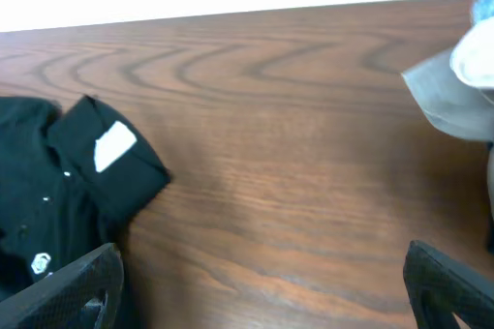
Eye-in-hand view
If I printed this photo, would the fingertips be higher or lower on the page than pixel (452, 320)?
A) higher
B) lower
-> A)
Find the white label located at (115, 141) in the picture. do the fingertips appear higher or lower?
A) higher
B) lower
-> B)
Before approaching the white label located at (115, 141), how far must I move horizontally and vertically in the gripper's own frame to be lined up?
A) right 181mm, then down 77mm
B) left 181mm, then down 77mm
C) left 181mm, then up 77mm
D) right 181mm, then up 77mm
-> B)
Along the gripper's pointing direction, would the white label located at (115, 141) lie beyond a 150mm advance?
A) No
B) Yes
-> B)
